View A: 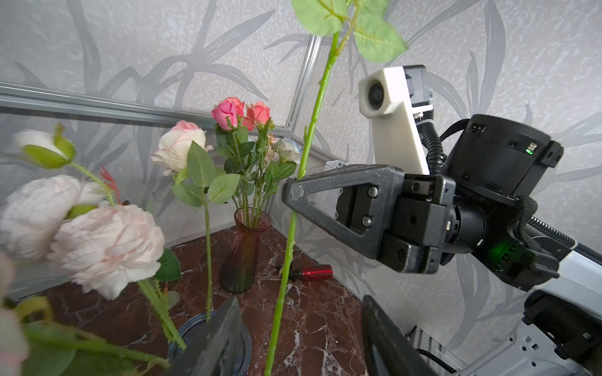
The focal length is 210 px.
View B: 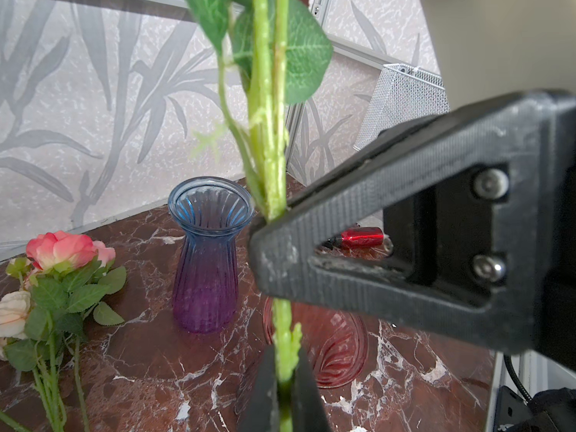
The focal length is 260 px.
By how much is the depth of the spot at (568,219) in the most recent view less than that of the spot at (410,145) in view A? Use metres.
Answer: 0.099m
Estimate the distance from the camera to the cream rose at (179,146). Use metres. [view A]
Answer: 0.304m
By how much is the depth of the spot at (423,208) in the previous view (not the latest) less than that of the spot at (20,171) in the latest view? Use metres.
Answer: 0.278m
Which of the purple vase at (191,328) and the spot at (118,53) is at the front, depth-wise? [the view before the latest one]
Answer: The purple vase at (191,328)
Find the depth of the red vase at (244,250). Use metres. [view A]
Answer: 0.565m
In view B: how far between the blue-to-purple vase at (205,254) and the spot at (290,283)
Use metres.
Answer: 0.283m
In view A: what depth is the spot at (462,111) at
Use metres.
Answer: 0.588m
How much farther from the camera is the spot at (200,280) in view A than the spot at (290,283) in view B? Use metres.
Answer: 0.533m
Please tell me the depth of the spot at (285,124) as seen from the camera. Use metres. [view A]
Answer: 0.895m
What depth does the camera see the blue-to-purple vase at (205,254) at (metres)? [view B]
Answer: 0.328m
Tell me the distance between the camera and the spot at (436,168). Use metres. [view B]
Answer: 0.064m
